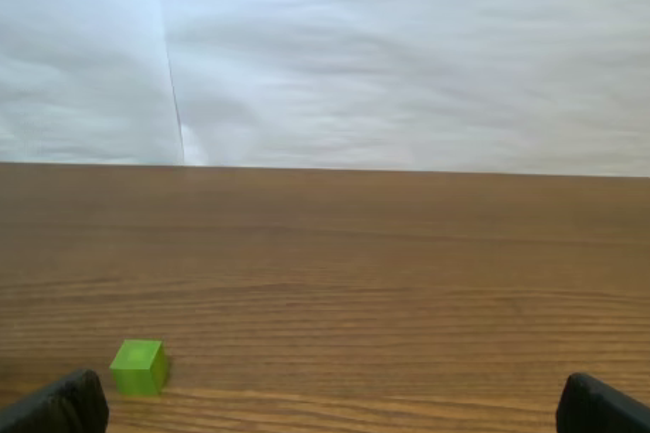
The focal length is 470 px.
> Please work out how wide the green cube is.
That'd be about 3.6 cm.
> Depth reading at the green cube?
Close to 29.9 cm.
